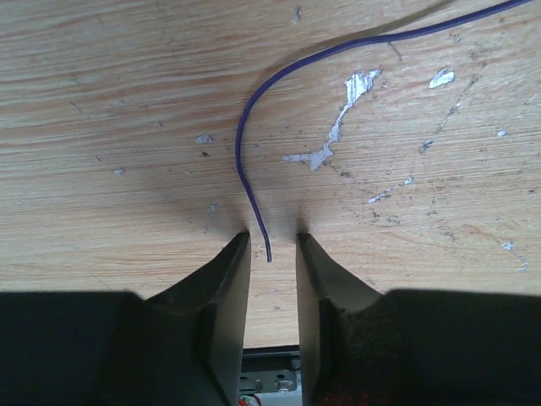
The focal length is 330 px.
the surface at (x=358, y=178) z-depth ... 12.6 cm
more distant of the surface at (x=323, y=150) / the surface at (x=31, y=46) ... The surface at (x=323, y=150)
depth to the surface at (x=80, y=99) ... 10.0 cm
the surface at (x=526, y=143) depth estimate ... 11.4 cm
